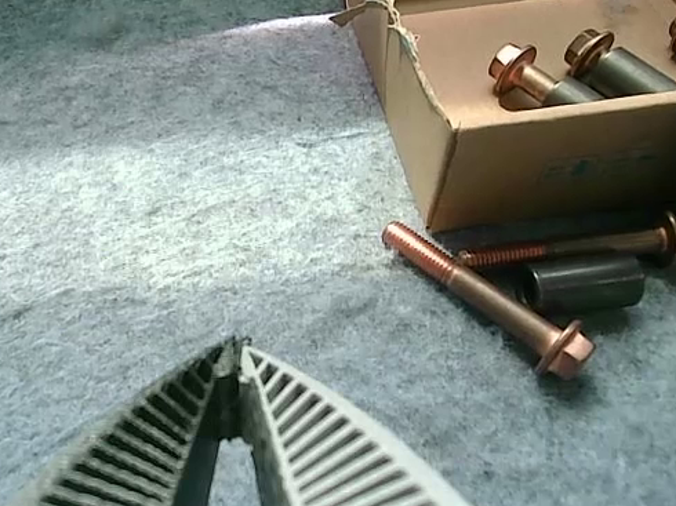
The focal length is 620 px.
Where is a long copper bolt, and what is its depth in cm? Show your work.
Pixel: (484, 298)
Opposite edges: (407, 261), (585, 361)
Size in pixels = sqrt((585 - 407)^2 + (361 - 261)^2) = 204 px
Actual size ≈ 6.3 cm
Distance from the camera = focal length * actual size / size in pixels = 620 * 6.3 / 204 = 19.1 cm
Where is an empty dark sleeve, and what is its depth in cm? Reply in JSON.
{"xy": [585, 280], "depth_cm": 19.2}
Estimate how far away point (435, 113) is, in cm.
18.7
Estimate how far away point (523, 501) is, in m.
0.171
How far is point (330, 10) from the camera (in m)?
0.297
